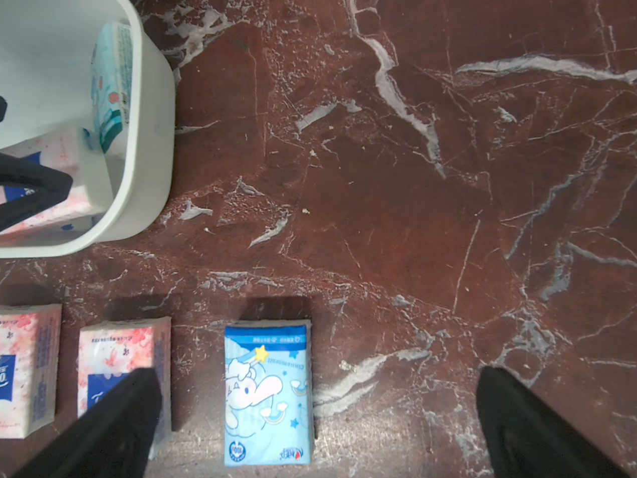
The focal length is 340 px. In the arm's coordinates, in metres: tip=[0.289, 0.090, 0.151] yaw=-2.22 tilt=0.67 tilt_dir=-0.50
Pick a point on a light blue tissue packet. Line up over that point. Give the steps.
Light blue tissue packet: at (269, 431)
Where the gripper would land: (341, 314)
Offset right in the picture ≈ -0.042 m
Offset up in the picture ≈ -0.059 m
Picture right, in the arm's axes = (cos(yaw), sin(yaw)) = (cos(-2.22), sin(-2.22)) = (-0.605, -0.797)
Picture up, in the arm's axes = (-sin(yaw), cos(yaw)) = (0.797, -0.605)
Move = offset right · picture right + offset up · picture up = -0.042 · (-0.605, -0.797) + (-0.059) · (0.797, -0.605) = (-0.022, 0.069) m
New position = tip + move = (0.289, 0.090) + (-0.022, 0.069) = (0.267, 0.159) m
Length of the move = √((-0.022)² + 0.069²) = 0.072 m
Lined up to begin with (within 0.02 m)? 0.072 ≥ 0.02, so no
